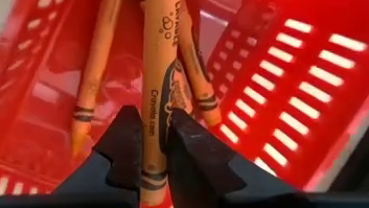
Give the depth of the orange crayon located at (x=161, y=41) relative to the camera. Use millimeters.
I'd estimate 85 mm.
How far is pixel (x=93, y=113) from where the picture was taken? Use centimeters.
The camera is 14.5 cm from pixel (x=93, y=113).
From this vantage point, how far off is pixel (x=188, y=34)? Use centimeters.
14.4 cm from the camera.
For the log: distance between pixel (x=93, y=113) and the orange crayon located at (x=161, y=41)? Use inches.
Just about 2.8 in.
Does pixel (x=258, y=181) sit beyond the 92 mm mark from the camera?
no
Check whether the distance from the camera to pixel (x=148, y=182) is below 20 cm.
yes
